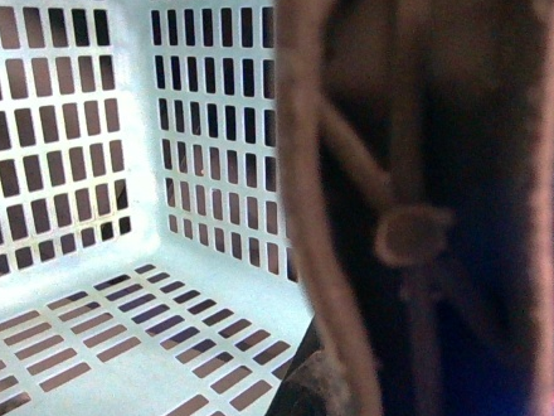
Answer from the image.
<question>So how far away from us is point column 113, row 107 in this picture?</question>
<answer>12.9 inches.</answer>
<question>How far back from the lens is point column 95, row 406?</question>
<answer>9.9 inches.</answer>
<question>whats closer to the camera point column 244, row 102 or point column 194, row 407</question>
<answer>Point column 194, row 407.</answer>
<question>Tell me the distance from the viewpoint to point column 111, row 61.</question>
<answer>12.5 inches.</answer>
